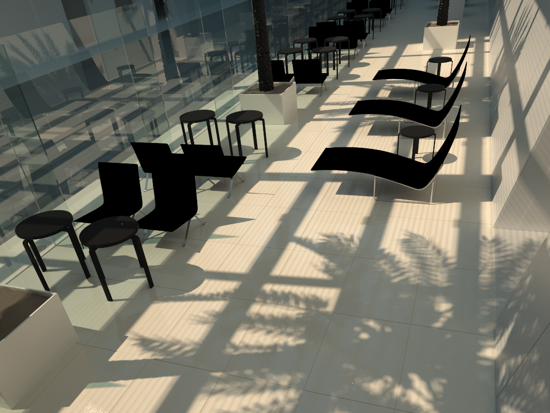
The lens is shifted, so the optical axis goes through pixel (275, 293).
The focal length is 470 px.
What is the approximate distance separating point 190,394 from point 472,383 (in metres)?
2.57

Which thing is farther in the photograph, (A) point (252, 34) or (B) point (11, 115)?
(A) point (252, 34)

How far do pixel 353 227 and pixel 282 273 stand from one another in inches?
55.8

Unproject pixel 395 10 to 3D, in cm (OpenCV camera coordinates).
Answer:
(574, -1354, 2240)

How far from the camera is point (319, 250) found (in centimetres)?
614

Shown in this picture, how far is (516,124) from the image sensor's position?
676 centimetres

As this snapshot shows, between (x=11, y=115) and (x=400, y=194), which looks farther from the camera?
(x=400, y=194)

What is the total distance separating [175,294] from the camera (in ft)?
18.5

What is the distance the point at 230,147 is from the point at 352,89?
192 inches

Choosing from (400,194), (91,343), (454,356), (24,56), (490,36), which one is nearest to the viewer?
(454,356)

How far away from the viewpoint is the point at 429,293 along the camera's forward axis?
17.1ft

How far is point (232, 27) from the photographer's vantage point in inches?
437

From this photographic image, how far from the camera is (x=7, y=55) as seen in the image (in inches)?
206

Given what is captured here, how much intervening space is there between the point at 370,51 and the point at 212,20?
25.3 ft

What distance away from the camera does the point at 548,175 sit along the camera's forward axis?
5578 millimetres

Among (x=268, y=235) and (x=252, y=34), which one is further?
(x=252, y=34)

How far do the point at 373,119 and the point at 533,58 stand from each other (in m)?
3.47

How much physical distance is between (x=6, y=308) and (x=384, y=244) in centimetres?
442

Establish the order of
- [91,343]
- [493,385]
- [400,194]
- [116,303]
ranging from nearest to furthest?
[493,385] < [91,343] < [116,303] < [400,194]

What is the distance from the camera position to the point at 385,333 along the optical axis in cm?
479

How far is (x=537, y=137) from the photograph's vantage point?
17.7ft

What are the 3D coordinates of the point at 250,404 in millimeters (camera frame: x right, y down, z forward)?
(-225, 997, 4214)

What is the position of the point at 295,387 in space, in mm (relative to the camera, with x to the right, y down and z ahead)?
(191, 868, 4319)
